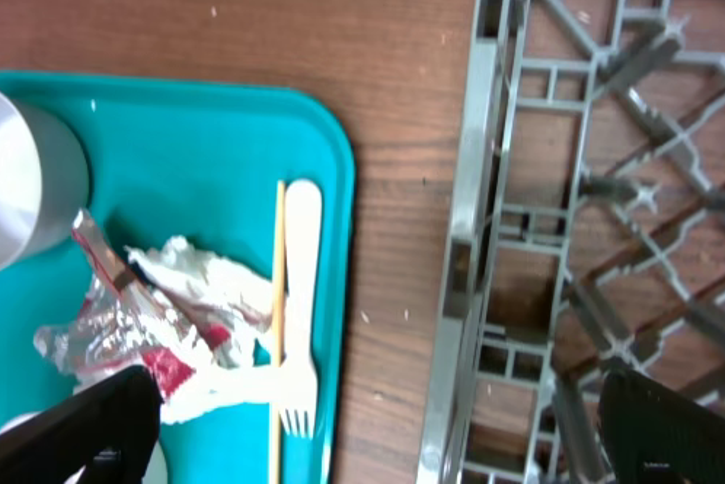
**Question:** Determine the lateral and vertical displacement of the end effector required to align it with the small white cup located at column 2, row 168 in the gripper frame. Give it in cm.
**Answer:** left 27.4 cm, down 3.5 cm

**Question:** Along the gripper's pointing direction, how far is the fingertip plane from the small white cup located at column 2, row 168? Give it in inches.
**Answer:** roughly 9.8 in

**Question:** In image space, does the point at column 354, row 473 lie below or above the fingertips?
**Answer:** below

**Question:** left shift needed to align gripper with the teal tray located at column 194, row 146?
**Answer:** yes

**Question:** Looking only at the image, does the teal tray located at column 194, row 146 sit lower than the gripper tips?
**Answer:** no

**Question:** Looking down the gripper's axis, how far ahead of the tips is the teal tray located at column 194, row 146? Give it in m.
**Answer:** roughly 0.220 m

